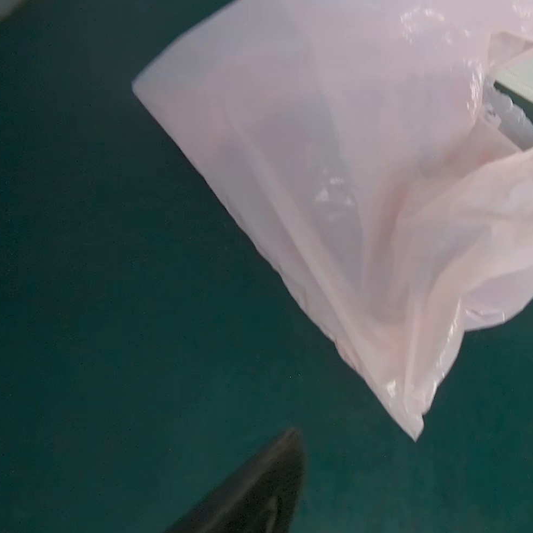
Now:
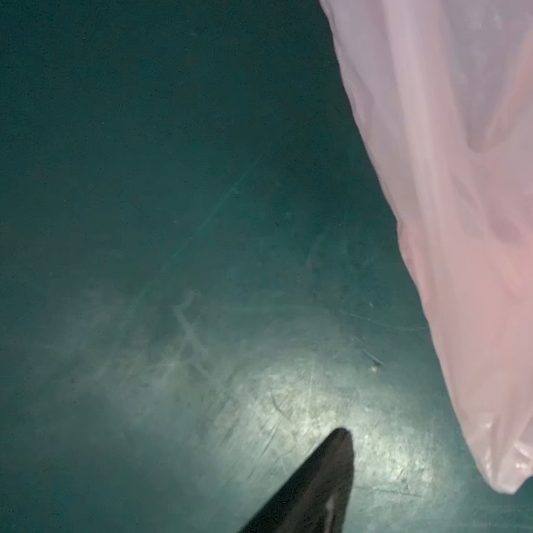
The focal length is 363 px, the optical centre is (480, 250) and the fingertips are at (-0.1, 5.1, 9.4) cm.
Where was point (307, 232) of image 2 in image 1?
[279, 376]
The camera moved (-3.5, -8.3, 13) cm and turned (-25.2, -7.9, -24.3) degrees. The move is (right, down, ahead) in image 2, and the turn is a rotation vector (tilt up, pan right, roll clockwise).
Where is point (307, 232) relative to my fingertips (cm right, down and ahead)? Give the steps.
Match in image 1: (279, 376)
Lens distortion: small, but non-square pixels can throw off triangulation
Depth by eye ~ 14.1 cm
Right of the camera = (x - centre x) * depth / focal length = (307 - 480) * 14.1 / 363 = -6.7 cm
Down from the camera = (y - centre y) * depth / focal length = (232 - 250) * 14.1 / 363 = -0.7 cm
From the fingertips = (right, down, depth) - fingertips = (-6.7, -0.7, 14.1) - (-0.1, 5.1, 9.4) = (-6.6, -5.8, 4.7) cm
Between the fingers? no
